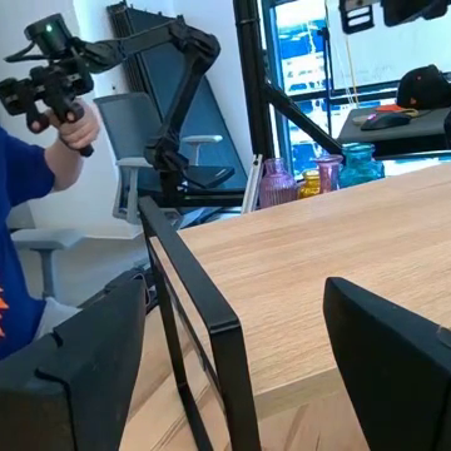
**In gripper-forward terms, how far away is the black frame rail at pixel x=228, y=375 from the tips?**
12 millimetres

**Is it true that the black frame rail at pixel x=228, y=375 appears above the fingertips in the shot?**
no

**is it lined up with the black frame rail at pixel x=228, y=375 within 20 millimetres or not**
no

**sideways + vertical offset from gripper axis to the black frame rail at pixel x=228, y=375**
left by 1 millimetre and down by 37 millimetres

